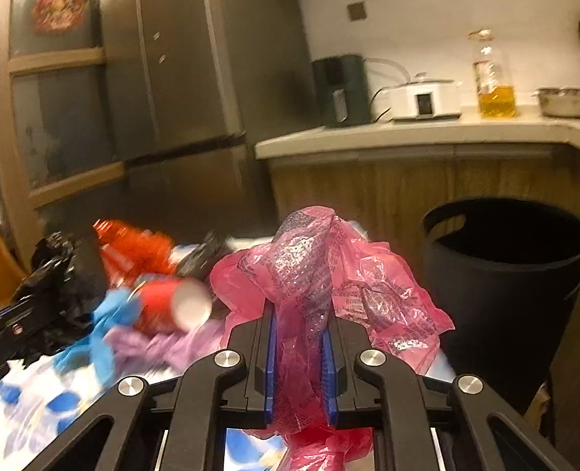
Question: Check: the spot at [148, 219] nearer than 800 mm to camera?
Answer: no

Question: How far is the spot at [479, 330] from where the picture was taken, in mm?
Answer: 270

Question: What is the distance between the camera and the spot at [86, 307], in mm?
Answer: 152

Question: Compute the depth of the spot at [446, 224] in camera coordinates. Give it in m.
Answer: 0.425

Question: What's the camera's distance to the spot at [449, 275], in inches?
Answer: 11.2

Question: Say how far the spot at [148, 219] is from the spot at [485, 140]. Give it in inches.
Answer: 53.4

